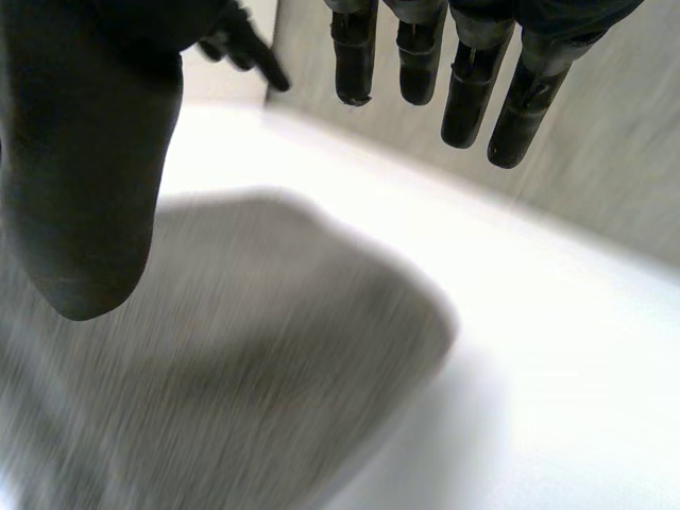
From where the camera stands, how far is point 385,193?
2.012 feet

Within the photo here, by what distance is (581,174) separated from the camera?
0.560 metres

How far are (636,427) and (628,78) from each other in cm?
41.4

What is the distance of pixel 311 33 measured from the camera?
0.803 metres

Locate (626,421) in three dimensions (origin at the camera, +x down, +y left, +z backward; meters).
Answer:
(0.128, -0.218, -0.311)

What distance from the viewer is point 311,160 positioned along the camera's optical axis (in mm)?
673

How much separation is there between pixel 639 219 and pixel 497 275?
22.9cm

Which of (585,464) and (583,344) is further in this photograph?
(583,344)

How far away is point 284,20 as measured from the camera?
2.762ft

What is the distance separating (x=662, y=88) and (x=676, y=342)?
11.68 inches

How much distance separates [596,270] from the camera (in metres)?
0.497

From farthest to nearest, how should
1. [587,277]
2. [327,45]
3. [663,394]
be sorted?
[327,45] → [587,277] → [663,394]

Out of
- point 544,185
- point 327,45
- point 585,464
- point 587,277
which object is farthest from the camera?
point 327,45

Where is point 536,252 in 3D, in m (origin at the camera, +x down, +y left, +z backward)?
(0.001, -0.246, -0.514)

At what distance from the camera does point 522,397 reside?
1.036 feet

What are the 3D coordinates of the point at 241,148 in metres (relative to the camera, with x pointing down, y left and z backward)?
(-0.165, 0.151, -0.669)

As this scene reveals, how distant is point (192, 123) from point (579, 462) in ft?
2.281

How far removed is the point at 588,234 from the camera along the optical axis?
571 millimetres

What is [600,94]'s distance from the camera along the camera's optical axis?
0.525m

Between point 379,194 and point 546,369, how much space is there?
1.107ft

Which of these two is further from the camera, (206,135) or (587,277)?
(206,135)

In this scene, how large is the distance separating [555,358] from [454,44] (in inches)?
19.20
